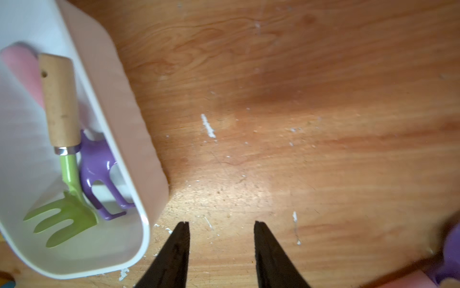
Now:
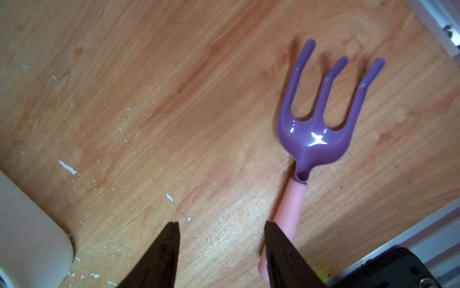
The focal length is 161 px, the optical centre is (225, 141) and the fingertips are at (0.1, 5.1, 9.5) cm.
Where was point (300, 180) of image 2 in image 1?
[435, 281]
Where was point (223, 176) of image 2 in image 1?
[358, 231]
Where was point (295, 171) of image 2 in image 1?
[432, 271]
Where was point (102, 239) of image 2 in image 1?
[199, 208]
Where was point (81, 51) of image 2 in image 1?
[312, 21]
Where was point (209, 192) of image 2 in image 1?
[335, 235]
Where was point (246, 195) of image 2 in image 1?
[365, 256]
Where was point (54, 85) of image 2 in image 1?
[251, 34]
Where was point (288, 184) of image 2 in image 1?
[412, 273]
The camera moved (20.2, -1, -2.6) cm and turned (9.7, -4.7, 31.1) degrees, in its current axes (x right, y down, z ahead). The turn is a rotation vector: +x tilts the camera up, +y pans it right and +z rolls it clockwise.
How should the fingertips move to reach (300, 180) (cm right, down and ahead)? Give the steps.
Match in image 1: (435, 281)
Lens distortion: small
With the camera's turn undone = (435, 281) rotated by (-9.7, 4.7, -31.1) degrees = (570, 181)
Shift in x = 570 − 300 = 270 px
Pixels from centre = 570 − 225 = 345 px
Depth = (focal length × move right − pixels from centre × move ahead) / shift = (161 × 20.2 − 345 × (-2.6)) / 270 = (3252.2 − (-897)) / 270 = 4149.2 / 270 = 15.4 cm
Right of the camera ≈ 7.1 cm
Down from the camera ≈ 3.5 cm
From the fingertips = (right, down, depth) − fingertips = (7.1, 3.5, 15.4) − (0.1, 5.1, 9.5) = (7.0, -1.6, 5.9) cm
Is that point where the fingertips would close? no
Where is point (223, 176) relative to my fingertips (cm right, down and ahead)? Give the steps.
Match in image 1: (358, 231)
Lens distortion: small
With the camera's turn undone = (358, 231) rotated by (-9.7, 4.7, -31.1) degrees = (434, 175)
Shift in x = 434 − 223 = 211 px
Pixels from centre = 434 − 225 = 209 px
Depth = (focal length × move right − pixels from centre × move ahead) / shift = (161 × 20.2 − 209 × (-2.6)) / 211 = (3252.2 − (-543.4)) / 211 = 3795.6 / 211 = 18.0 cm
Right of the camera ≈ -0.3 cm
Down from the camera ≈ 3.6 cm
From the fingertips = (right, down, depth) − fingertips = (-0.3, 3.6, 18.0) − (0.1, 5.1, 9.5) = (-0.4, -1.5, 8.5) cm
Is that point where the fingertips would close? no
